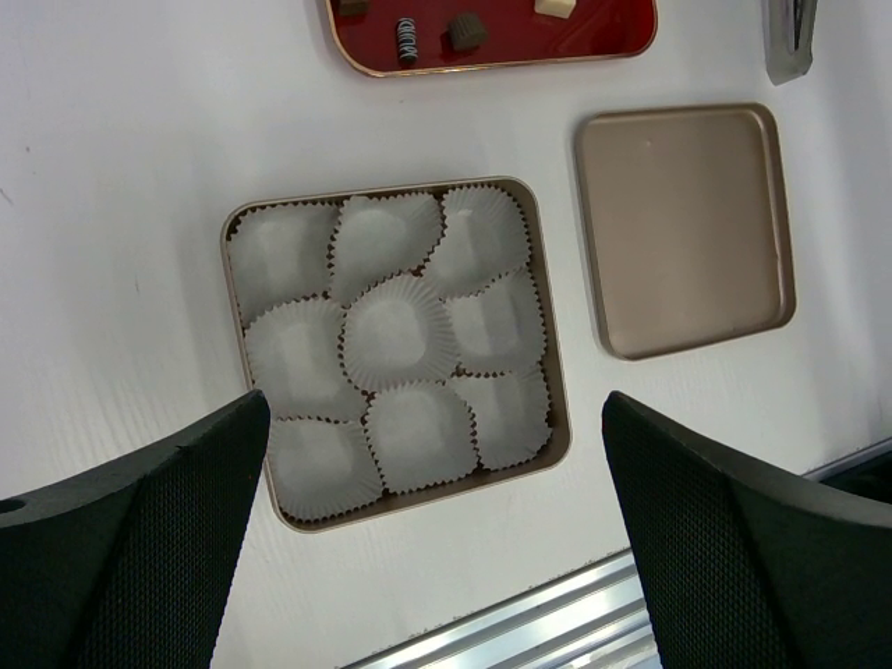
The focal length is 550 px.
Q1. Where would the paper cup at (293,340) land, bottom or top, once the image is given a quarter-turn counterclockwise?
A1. Bottom.

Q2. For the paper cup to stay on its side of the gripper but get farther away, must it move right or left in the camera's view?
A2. Left.

